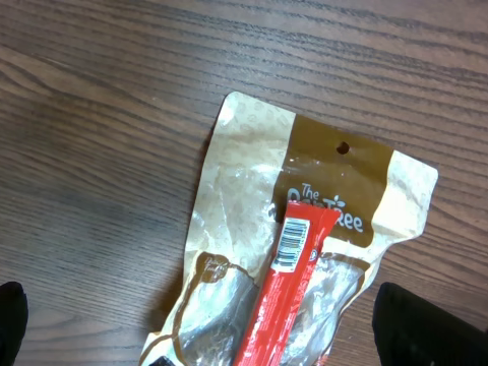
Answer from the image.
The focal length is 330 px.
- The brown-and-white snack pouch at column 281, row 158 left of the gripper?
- No.
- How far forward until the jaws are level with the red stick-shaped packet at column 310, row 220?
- Around 9.1 cm.
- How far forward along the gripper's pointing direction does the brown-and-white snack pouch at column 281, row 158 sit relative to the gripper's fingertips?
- Around 11.5 cm.
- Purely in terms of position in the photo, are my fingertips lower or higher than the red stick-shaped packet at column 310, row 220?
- Lower.
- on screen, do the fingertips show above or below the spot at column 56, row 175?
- Below.
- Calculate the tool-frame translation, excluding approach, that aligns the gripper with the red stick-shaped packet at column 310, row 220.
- Right by 6.7 cm and down by 3.0 cm.
